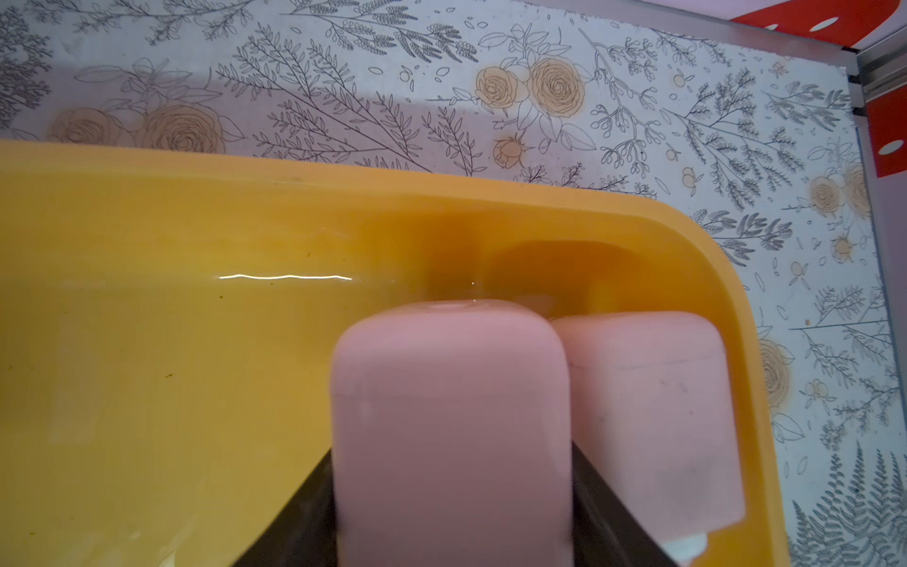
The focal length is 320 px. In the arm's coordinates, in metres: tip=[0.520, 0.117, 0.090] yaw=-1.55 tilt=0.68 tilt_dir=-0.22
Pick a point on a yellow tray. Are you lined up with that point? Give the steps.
Yellow tray: pixel (165, 428)
Spot straight below the gripper: (422, 412)
Gap right in the image ≈ -0.115 m
Gap up in the image ≈ -0.005 m
Image right, in the arm's axes = (cos(yaw), sin(yaw)) = (cos(-1.55), sin(-1.55)) = (0.021, -1.000)
Image up, in the arm's axes = (-sin(yaw), cos(yaw)) = (1.000, 0.021)
Move = gap right · image right + gap up · image up = -0.115 · (0.021, -1.000) + (-0.005) · (1.000, 0.021) = (-0.007, 0.115) m
Goal = tip + move = (0.520, 0.117) + (-0.007, 0.115) = (0.513, 0.232) m
Length of the move = √((-0.007)² + 0.115²) = 0.115 m
Lined up (within 0.02 m)? 0.115 ≥ 0.02, so no
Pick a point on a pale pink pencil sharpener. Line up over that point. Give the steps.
Pale pink pencil sharpener: pixel (650, 384)
Spot straight below the gripper: (422, 412)
Gap right in the image ≈ 0.061 m
Gap up in the image ≈ 0.021 m
Image right, in the arm's axes = (cos(yaw), sin(yaw)) = (cos(-1.55), sin(-1.55)) = (0.021, -1.000)
Image up, in the arm's axes = (-sin(yaw), cos(yaw)) = (1.000, 0.021)
Move = gap right · image right + gap up · image up = 0.061 · (0.021, -1.000) + 0.021 · (1.000, 0.021) = (0.022, -0.061) m
Goal = tip + move = (0.520, 0.117) + (0.022, -0.061) = (0.542, 0.056) m
Length of the move = √(0.022² + (-0.061)²) = 0.065 m
Lined up before the move (within 0.02 m)? 0.065 ≥ 0.02, so no
